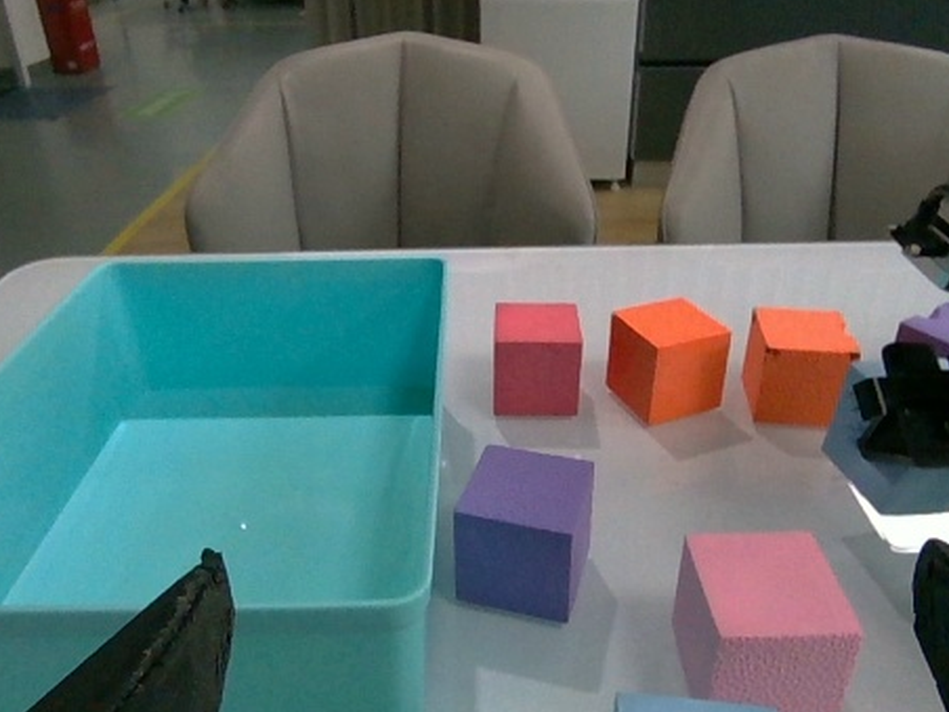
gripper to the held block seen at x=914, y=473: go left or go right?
right

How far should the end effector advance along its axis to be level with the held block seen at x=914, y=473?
9.5in

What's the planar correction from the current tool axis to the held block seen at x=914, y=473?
right 7.9in, down 6.7in

